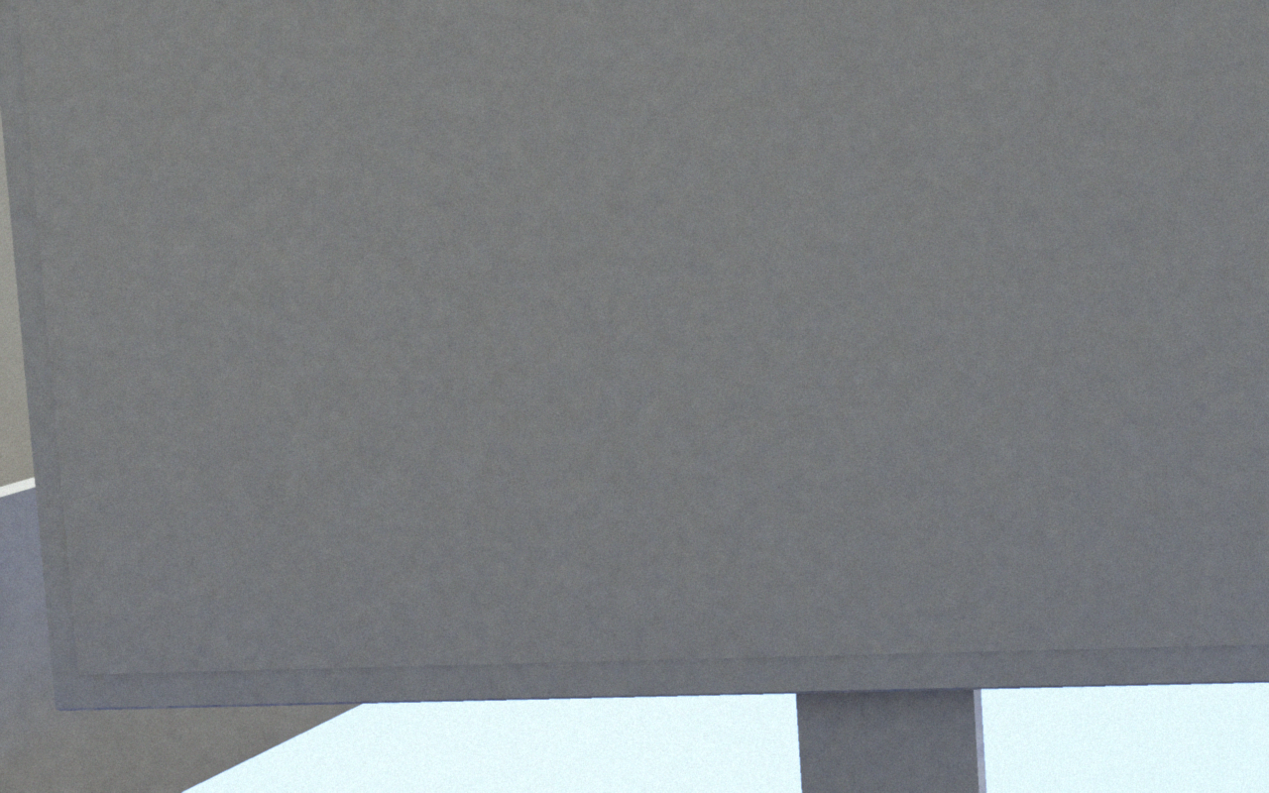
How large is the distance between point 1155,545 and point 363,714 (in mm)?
705

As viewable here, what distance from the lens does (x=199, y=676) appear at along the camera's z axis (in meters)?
0.992

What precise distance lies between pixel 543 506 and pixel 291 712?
0.798 meters

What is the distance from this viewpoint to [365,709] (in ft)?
5.156

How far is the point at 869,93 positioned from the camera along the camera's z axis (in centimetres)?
92.7

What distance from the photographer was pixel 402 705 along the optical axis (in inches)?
62.00

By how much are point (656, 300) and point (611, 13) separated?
0.088 m

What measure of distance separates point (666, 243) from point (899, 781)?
0.594 ft

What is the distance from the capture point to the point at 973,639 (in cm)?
94.3

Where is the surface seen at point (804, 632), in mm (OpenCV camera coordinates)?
(52, 72, 952)

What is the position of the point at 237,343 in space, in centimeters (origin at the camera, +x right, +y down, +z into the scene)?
(-12.4, -1.7, 97.5)

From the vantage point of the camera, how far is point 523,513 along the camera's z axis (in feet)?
3.164

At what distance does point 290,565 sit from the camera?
3.219 ft

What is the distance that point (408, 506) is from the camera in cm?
97.1

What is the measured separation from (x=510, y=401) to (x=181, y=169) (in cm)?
12.6

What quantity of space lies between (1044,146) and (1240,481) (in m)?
0.114

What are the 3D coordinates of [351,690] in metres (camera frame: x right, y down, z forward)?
(-0.089, 0.092, 0.983)

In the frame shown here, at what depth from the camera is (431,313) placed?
37.85 inches
